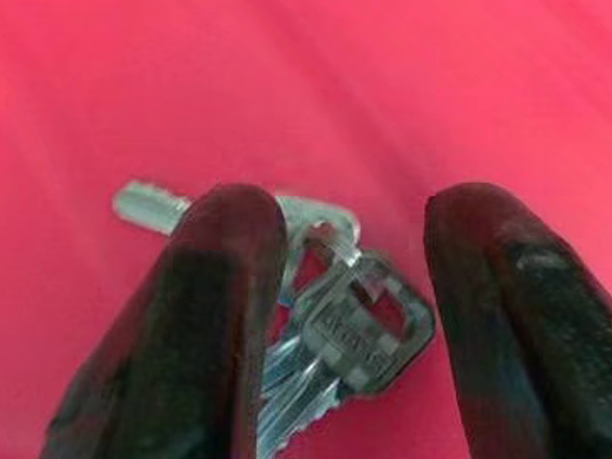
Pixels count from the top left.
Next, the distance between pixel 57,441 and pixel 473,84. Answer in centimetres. 9.1 cm.
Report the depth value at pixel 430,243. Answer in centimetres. 10.2 cm.
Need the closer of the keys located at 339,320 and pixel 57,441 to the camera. Pixel 57,441.
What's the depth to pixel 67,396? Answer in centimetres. 6.6 cm.
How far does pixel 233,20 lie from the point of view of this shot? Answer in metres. 0.134 m.
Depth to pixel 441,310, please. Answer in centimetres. 9.6 cm.
